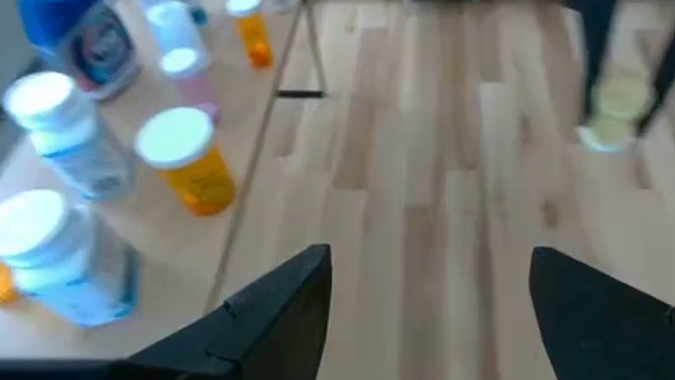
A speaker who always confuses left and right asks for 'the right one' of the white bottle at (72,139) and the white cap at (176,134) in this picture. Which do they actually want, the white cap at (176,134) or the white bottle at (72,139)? the white bottle
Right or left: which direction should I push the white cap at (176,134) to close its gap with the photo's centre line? right
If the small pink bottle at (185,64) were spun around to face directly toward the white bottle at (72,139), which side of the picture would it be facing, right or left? left
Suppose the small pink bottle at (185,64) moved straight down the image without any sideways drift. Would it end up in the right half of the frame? no
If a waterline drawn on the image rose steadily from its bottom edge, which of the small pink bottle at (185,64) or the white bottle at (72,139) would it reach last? the small pink bottle
